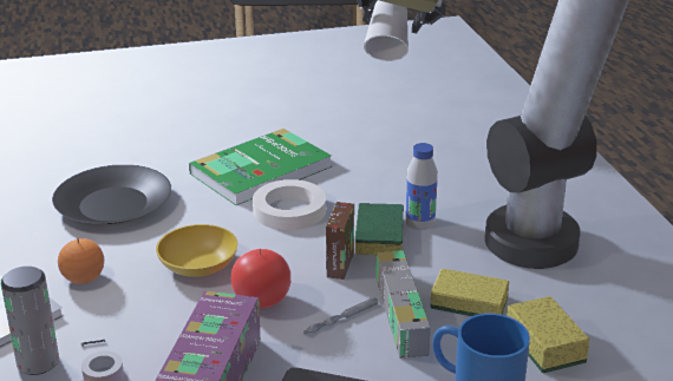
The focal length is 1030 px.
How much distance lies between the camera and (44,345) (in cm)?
126.5

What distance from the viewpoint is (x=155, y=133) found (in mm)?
1861

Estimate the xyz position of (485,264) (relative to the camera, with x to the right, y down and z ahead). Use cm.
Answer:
(21.6, 10.8, 149.1)

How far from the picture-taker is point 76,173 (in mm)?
1732

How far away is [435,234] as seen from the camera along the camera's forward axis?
156.4 cm

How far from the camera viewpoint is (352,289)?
144.0 centimetres

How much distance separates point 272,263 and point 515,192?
0.356 metres

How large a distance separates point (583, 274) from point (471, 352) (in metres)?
0.362

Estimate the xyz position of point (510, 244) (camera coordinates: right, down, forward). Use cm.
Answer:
(25.0, 7.8, 147.6)

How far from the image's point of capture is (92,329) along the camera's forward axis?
1363 millimetres

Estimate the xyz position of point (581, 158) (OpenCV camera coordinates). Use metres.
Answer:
(0.340, -0.044, 1.428)

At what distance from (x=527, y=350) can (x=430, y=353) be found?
6.59 inches

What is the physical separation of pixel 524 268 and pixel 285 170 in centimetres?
43.8

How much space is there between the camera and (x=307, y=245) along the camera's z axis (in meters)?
1.537

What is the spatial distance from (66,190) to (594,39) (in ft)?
2.832

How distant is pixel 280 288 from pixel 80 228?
0.391 meters

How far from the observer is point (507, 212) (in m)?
1.512

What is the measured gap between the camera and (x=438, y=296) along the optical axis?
1.385 meters
